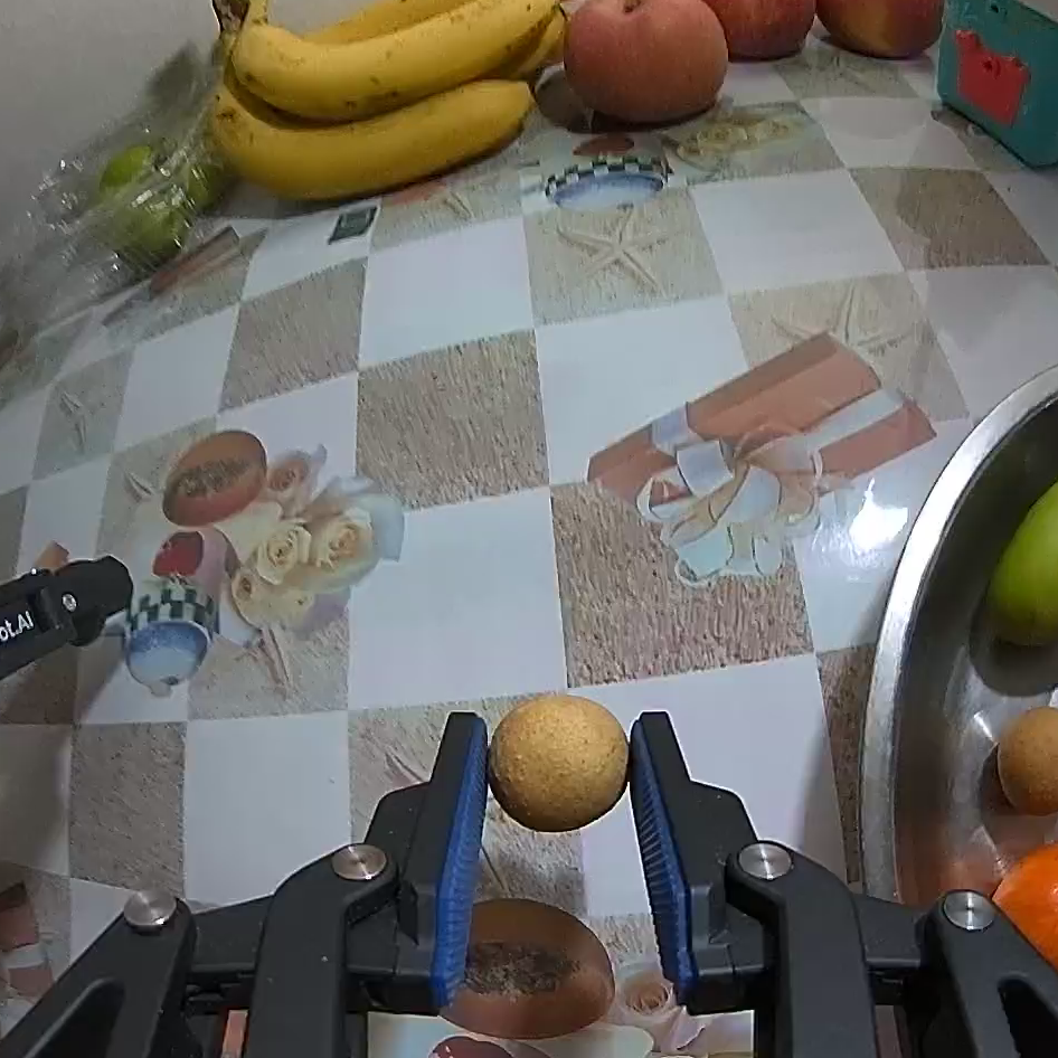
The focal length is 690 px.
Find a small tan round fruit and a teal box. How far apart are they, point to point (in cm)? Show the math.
Small tan round fruit: at (556, 749), depth ≈ 10.7 cm
Teal box: at (1041, 84), depth ≈ 17.2 cm
Difference in the image plane ≈ 29.7 cm
Depth difference = 17.2 - 10.7 = 6.5 cm
Straight-line distance = √(difference in the image plane² + depth difference²) = √(29.7² + 6.5²) = 30.4 cm
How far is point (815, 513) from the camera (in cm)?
18.3
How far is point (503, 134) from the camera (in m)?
0.264
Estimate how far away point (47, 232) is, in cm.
34.4
